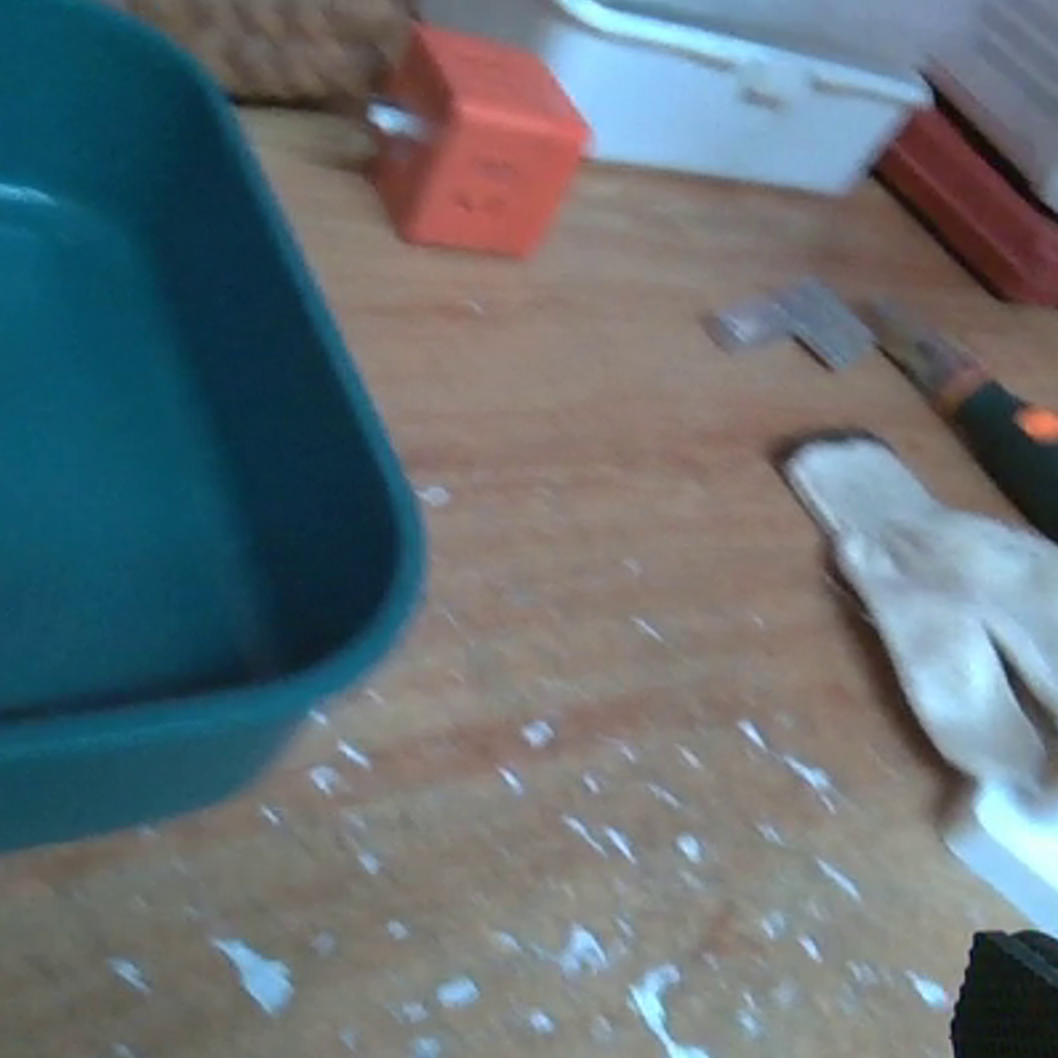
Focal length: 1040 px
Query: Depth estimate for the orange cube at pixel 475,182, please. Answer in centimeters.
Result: 38.7 centimeters from the camera.
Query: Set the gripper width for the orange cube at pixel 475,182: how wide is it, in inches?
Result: About 2.5 inches, judging by the image.
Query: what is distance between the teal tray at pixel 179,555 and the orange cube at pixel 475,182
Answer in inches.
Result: Around 8.2 inches, point to point.
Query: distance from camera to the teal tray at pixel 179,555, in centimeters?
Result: It's about 26.2 centimeters away.
